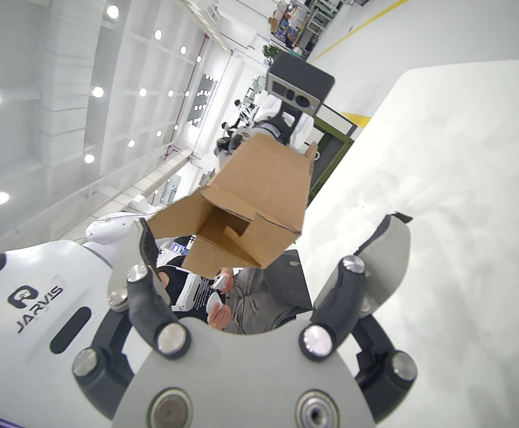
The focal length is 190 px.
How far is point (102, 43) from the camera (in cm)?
361.0
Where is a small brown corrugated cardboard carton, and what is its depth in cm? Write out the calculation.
Pixel: (245, 217)
Edge pixels: (220, 172), (284, 250)
Span in the image = sqrt((284 - 220)^2 + (250 - 172)^2) = 101 px
True span ≈ 8.7 cm
Distance from the camera = focal length * true span / span in the image = 190 * 8.7 / 101 = 16.4 cm
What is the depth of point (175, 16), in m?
4.587
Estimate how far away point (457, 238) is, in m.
0.248
